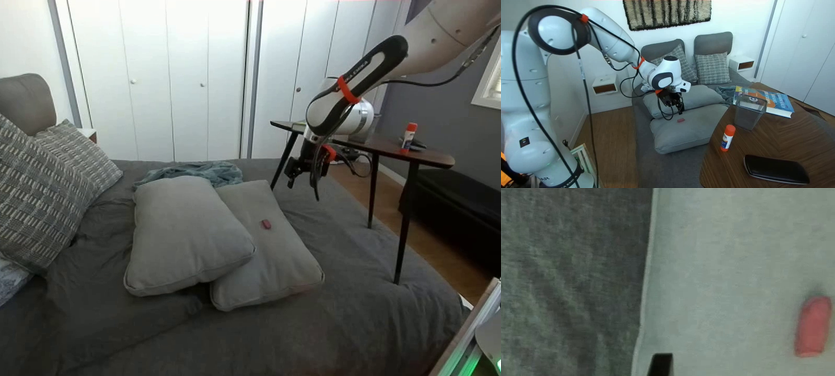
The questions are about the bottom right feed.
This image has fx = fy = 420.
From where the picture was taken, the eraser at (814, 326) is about 34.6 centimetres away.
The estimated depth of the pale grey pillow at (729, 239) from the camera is 33.4 centimetres.
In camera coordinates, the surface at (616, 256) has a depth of 52.9 centimetres.
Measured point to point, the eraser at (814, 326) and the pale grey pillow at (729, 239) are 10.3 centimetres apart.
